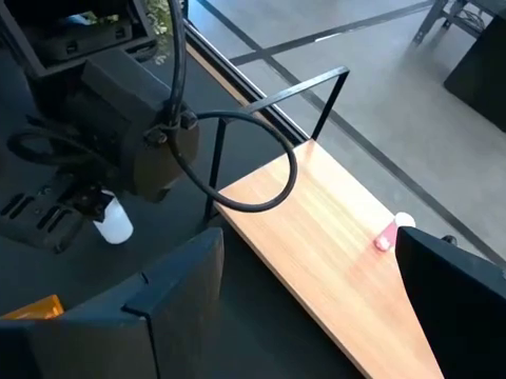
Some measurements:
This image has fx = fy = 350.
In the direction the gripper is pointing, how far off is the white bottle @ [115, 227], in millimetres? It's 250 millimetres.
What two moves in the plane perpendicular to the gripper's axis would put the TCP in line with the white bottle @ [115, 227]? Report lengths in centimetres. It's 20.4 centimetres left and 12.3 centimetres down in the gripper's frame.
